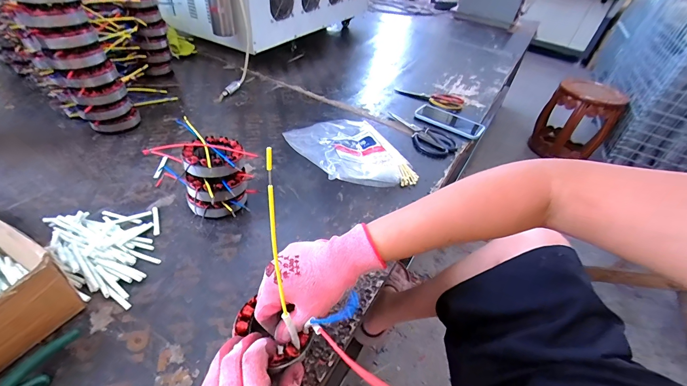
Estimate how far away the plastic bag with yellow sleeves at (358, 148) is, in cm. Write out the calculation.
Edge pixels: (283, 133), (418, 180)
Actual size parallel to the image plane ≈ 28.7 cm
Size in the image = √((418 − 283)² + (180 − 133)²) = 143 px
Focal length ≈ 320 px
Depth = focal length × actual size / size in the image = 320 × 28.7 / 143 = 64.2 cm
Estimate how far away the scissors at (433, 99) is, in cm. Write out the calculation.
Edge pixels: (394, 91), (464, 104)
Actual size parallel to the image plane ≈ 20.5 cm
Size in the image = √((464 − 394)² + (104 − 91)²) = 71 px
Depth = focal length × actual size / size in the image = 320 × 20.5 / 71 = 92.4 cm
